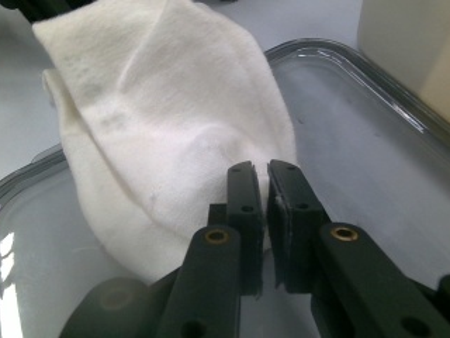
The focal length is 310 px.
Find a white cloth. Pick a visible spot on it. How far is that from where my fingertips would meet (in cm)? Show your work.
Where the fingertips would meet: pixel (258, 192), depth ≈ 11.2 cm
White cloth: pixel (163, 88), depth ≈ 11.0 cm
Forward = object depth − fingertip depth = 11.0 − 11.2 = -0.2 cm
Right of the fingertips ≈ -3.4 cm
Down from the fingertips ≈ -3.8 cm
Total distance = √(forward² + right² + down²) = √((-0.2)² + (-3.4)² + (-3.8)²) = 5.1 cm
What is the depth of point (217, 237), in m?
0.065
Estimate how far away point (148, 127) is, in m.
0.109
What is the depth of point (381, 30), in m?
0.140
